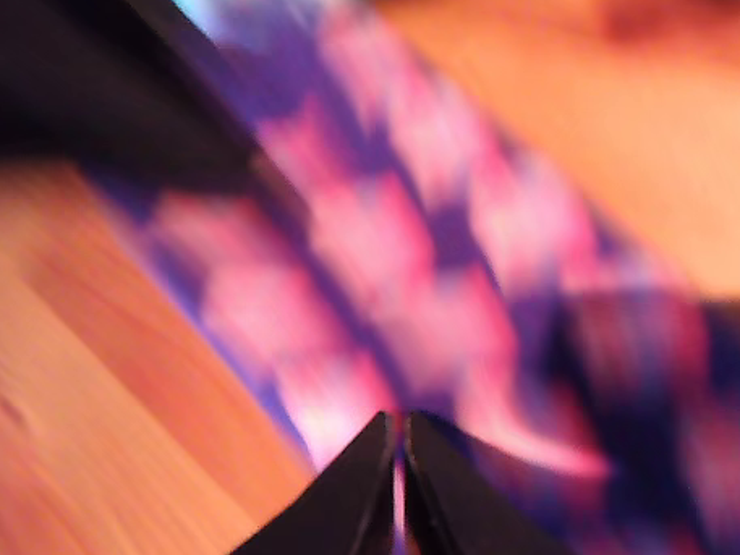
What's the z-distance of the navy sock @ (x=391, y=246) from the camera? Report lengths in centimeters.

about 16.0 centimeters

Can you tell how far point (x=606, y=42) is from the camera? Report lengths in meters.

about 0.167 meters

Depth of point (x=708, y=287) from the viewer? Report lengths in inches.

about 5.6 inches

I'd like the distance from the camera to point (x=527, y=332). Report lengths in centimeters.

about 13.9 centimeters

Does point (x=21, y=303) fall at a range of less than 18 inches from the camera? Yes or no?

yes

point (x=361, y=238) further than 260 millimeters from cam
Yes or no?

no

